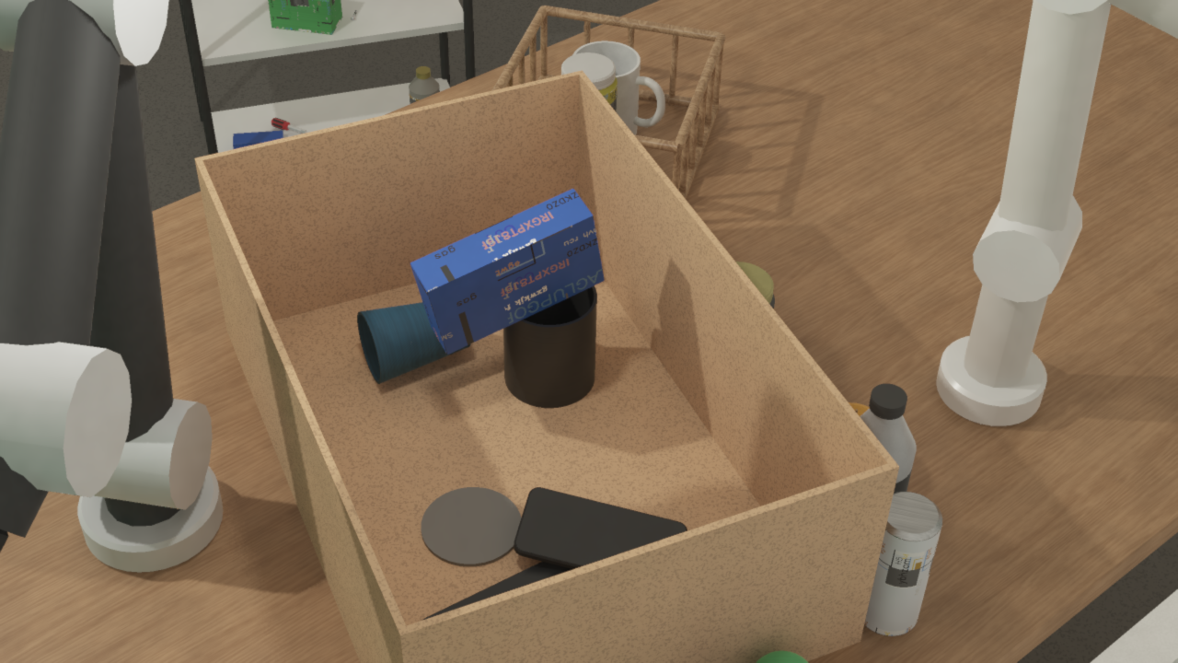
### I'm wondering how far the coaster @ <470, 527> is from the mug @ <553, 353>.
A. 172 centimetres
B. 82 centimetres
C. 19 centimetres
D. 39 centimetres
C.

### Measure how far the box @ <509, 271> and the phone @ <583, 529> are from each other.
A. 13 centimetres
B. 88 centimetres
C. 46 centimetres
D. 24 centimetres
D.

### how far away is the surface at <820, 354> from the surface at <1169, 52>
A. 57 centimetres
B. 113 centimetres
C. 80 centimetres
C.

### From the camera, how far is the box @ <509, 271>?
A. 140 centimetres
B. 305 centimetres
A.

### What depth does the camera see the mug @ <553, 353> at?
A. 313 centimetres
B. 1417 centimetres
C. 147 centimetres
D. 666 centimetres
C.

